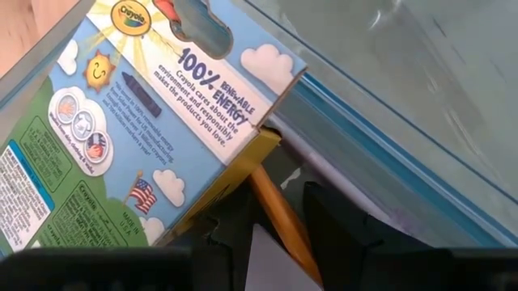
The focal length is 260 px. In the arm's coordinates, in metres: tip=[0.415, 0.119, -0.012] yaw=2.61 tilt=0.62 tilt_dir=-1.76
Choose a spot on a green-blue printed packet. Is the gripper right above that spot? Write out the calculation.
Green-blue printed packet: at (146, 113)
Spot straight below the gripper: (281, 191)
Offset right in the picture ≈ -0.035 m
Offset up in the picture ≈ 0.021 m
Picture right, in the arm's axes = (cos(yaw), sin(yaw)) = (cos(2.61), sin(2.61)) = (-0.862, 0.507)
Picture up, in the arm's axes = (-sin(yaw), cos(yaw)) = (-0.507, -0.862)
Move = offset right × picture right + offset up × picture up = -0.035 × (-0.862, 0.507) + 0.021 × (-0.507, -0.862) = (0.020, -0.036) m
Goal = tip + move = (0.415, 0.119) + (0.020, -0.036) = (0.435, 0.083) m
Length of the move = √(0.020² + (-0.036)²) = 0.041 m
Lined up (within 0.02 m)? 0.041 ≥ 0.02, so no
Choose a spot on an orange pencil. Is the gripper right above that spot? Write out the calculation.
Orange pencil: at (278, 212)
Spot straight below the gripper: (281, 191)
Offset right in the picture ≈ 0.001 m
Offset up in the picture ≈ -0.008 m
Picture right, in the arm's axes = (cos(yaw), sin(yaw)) = (cos(2.61), sin(2.61)) = (-0.862, 0.507)
Picture up, in the arm's axes = (-sin(yaw), cos(yaw)) = (-0.507, -0.862)
Move = offset right × picture right + offset up × picture up = 0.001 × (-0.862, 0.507) + (-0.008) × (-0.507, -0.862) = (0.003, 0.007) m
Goal = tip + move = (0.415, 0.119) + (0.003, 0.007) = (0.418, 0.126) m
Length of the move = √(0.003² + 0.007²) = 0.008 m
Lined up (within 0.02 m)? 0.008 < 0.02, so yes
